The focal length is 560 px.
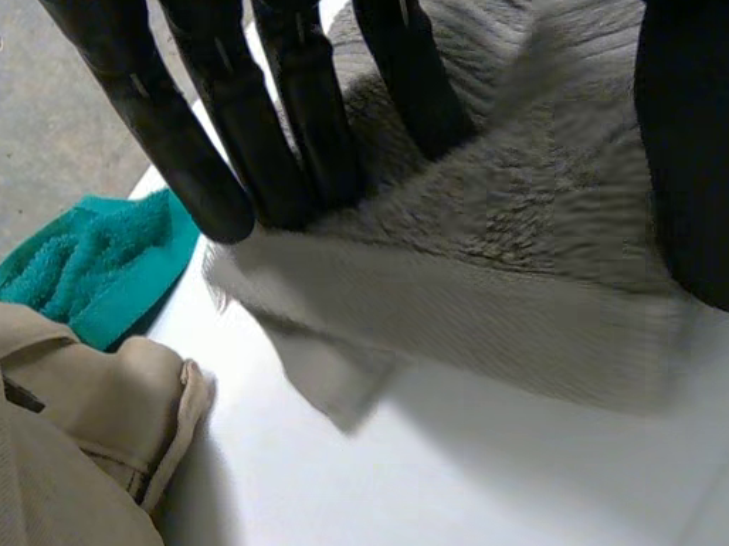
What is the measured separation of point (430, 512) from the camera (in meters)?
0.108

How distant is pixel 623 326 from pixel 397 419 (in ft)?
0.177

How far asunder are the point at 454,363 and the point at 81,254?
23.4 cm

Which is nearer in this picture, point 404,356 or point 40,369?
point 404,356

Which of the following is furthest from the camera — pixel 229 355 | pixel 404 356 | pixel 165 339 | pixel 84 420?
pixel 165 339

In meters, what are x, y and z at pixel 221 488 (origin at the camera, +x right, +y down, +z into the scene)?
(-0.041, 0.062, 0.161)

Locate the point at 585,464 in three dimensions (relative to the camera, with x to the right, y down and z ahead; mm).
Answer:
(36, 32, 91)

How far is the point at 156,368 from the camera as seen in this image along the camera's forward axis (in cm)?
18.0

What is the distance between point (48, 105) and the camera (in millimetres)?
489

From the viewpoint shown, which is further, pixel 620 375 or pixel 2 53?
pixel 2 53

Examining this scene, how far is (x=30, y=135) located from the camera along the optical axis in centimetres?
48.9

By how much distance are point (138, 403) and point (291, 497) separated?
0.064 meters

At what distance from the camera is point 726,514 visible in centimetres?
7.4

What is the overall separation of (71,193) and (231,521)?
18.05 inches

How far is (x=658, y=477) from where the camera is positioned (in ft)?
0.271

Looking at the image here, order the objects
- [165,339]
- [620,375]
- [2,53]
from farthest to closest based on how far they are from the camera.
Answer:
[2,53], [165,339], [620,375]

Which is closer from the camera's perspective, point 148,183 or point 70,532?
point 70,532

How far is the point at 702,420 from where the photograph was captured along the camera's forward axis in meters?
0.082

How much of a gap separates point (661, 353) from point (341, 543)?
0.076 metres

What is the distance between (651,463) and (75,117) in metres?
0.544

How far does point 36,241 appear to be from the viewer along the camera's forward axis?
0.347 m

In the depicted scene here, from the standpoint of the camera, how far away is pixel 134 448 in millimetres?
167

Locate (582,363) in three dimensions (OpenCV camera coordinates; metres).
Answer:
(0.039, 0.016, 0.100)
